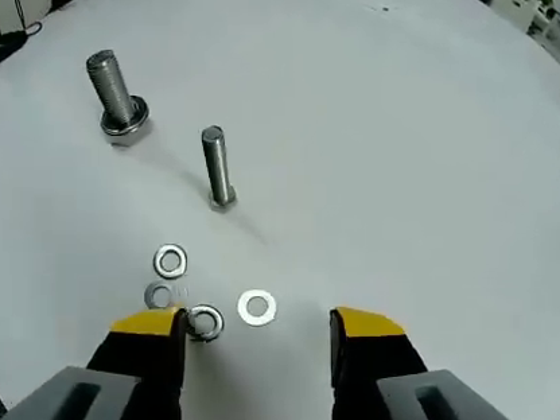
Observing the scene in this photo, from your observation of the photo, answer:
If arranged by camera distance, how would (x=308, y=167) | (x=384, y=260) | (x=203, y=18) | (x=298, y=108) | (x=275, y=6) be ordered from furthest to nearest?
(x=275, y=6)
(x=203, y=18)
(x=298, y=108)
(x=308, y=167)
(x=384, y=260)

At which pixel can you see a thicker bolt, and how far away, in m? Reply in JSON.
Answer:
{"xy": [115, 97], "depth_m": 0.143}

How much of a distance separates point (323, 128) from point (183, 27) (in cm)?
19.7

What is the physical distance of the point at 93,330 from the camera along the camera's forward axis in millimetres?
120

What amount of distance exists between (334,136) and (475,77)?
0.26m

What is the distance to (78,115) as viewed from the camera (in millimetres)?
183

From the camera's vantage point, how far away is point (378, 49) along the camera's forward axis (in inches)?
10.10

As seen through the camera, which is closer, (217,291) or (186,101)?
(217,291)

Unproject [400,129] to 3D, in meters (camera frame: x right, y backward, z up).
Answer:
(0.096, -0.204, 0.061)

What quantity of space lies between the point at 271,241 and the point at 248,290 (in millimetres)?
30

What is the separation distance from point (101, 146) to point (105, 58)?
7.1 cm

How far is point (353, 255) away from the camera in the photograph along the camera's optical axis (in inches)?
6.16

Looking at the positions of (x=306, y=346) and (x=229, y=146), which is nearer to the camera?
(x=306, y=346)

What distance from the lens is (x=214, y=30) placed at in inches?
9.65

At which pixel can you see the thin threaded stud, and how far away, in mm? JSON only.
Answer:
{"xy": [218, 167], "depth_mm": 126}

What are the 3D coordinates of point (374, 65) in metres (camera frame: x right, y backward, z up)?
(0.097, -0.241, 0.138)

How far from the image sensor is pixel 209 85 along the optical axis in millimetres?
205

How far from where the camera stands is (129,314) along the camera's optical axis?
0.13m

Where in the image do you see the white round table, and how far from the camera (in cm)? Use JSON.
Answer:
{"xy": [403, 108], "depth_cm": 21.6}

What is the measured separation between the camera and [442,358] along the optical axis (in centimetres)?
13.3
